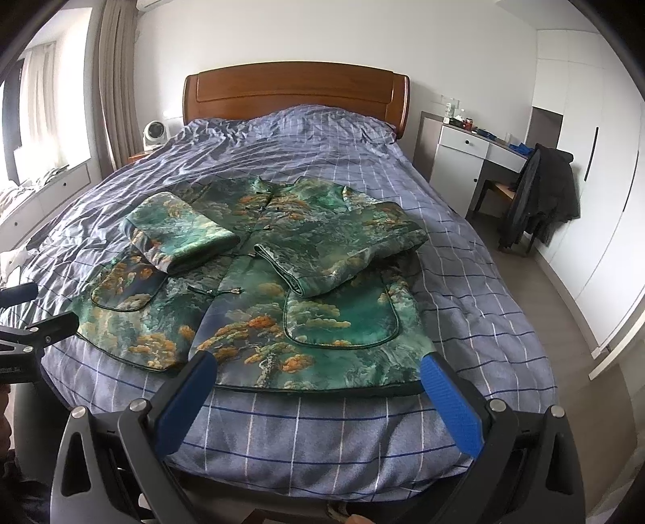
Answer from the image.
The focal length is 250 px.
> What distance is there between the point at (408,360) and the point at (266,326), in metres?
0.164 meters
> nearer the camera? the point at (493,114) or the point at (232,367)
The point at (232,367)
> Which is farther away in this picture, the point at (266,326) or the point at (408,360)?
The point at (266,326)
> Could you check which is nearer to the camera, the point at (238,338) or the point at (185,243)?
The point at (238,338)
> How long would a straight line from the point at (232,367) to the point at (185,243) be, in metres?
0.247 meters
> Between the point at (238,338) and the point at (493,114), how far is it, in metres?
2.611 meters
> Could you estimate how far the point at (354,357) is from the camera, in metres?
0.251 meters
